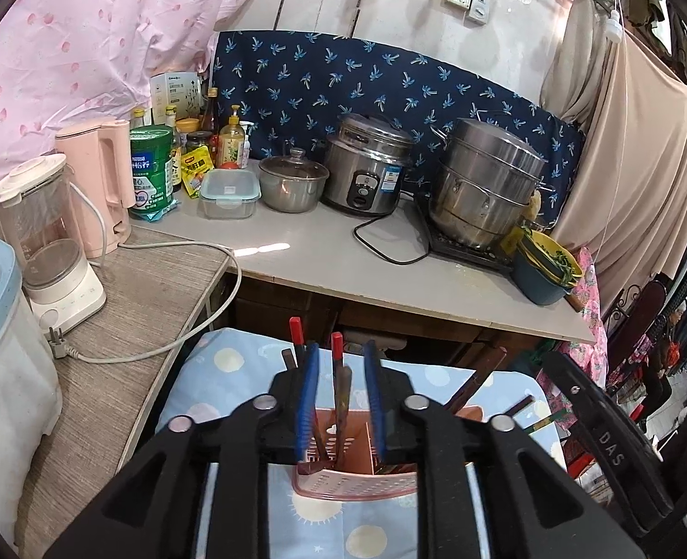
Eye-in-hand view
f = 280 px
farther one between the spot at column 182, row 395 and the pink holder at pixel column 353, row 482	The spot at column 182, row 395
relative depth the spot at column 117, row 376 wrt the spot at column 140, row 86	-23.8 cm
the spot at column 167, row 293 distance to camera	37.9 cm
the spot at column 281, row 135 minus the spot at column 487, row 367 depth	71.7 cm
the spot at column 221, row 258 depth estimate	47.5 cm
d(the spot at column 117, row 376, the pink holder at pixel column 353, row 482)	29.8 cm
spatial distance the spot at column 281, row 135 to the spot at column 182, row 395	92.0 cm
